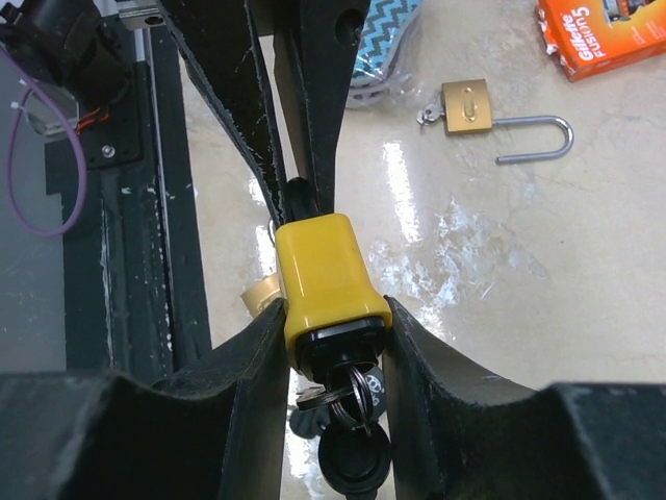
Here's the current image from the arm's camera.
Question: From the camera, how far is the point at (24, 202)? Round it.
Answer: 46 cm

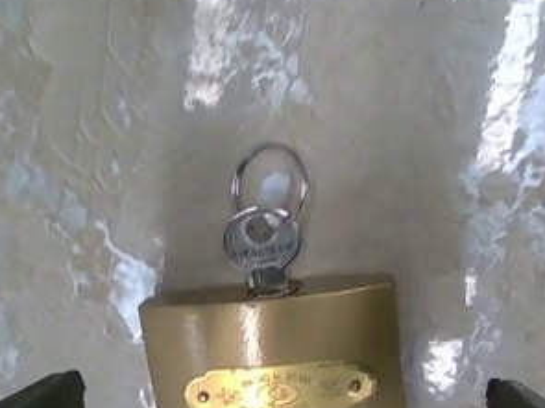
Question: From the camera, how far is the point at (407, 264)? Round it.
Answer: 19 cm

